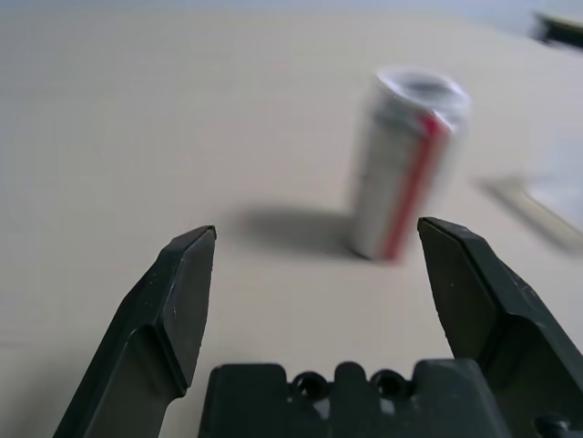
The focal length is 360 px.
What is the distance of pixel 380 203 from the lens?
20.7 cm

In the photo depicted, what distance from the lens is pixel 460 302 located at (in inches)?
3.75

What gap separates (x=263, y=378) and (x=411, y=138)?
14.4 centimetres

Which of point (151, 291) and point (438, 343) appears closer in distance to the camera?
point (151, 291)

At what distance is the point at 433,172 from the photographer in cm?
18.8

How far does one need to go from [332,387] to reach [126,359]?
4.1 centimetres

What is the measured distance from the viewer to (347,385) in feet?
0.198

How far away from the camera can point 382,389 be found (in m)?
0.063

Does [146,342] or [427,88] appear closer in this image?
[146,342]

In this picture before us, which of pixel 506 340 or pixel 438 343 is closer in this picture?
pixel 506 340

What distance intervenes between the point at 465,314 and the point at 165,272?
0.257 ft

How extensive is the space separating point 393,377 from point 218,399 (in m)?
0.030

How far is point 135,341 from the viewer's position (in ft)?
0.246

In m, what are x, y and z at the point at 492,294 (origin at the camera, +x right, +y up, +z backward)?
(0.045, -0.017, -0.081)

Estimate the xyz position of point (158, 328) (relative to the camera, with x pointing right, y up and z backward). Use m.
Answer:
(-0.029, -0.024, -0.077)

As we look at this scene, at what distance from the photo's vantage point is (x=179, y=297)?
91mm

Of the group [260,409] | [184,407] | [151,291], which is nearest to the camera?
[260,409]

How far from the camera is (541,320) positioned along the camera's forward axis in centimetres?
7.3

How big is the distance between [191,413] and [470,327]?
0.416ft

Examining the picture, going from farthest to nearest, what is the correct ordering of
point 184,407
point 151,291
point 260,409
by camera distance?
point 184,407 → point 151,291 → point 260,409

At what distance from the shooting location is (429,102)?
169 mm

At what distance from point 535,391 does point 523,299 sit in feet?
0.061

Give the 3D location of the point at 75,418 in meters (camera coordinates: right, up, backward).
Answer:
(-0.038, -0.034, -0.061)
